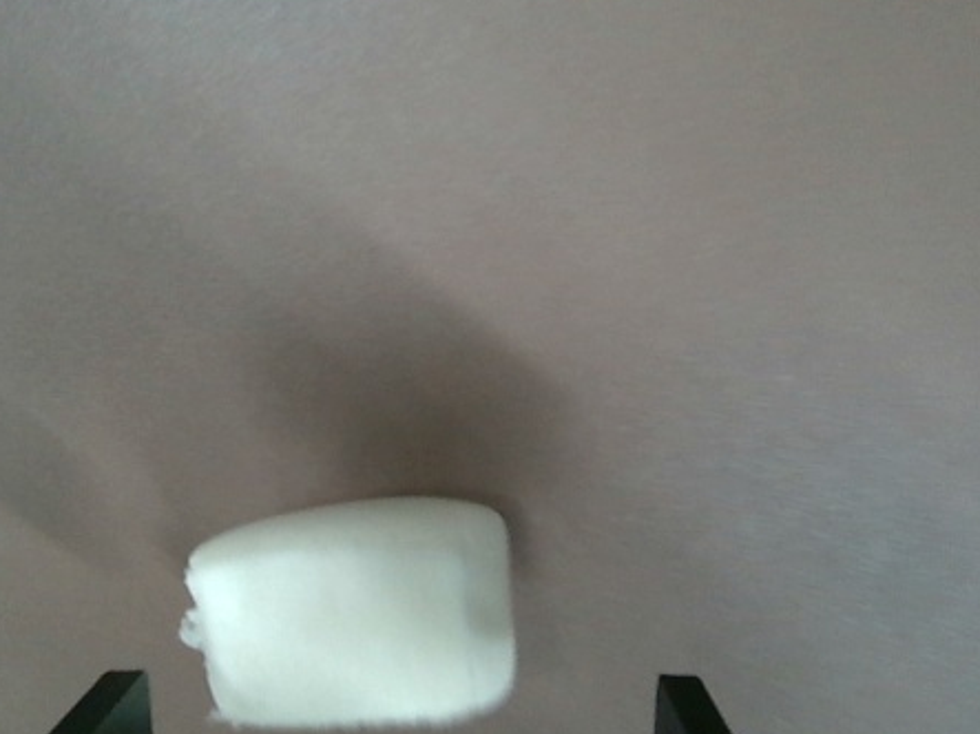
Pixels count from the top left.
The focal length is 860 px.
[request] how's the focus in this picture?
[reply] it's pretty soft and a bit blurry, with no really crisp detail.
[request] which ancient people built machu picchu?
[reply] the inca
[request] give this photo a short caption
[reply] pale blocky object on a plain surface
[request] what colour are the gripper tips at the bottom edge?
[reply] black or very dark
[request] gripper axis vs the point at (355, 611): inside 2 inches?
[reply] Yes
